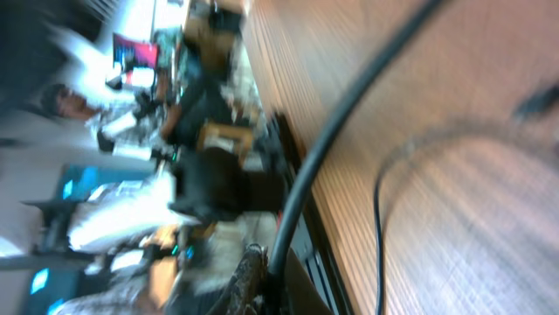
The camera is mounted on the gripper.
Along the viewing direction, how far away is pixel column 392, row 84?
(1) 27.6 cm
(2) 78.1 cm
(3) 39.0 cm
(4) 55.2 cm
1
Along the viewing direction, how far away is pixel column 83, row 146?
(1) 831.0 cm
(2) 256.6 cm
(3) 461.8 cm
2
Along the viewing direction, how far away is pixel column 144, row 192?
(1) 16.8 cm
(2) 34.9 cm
2
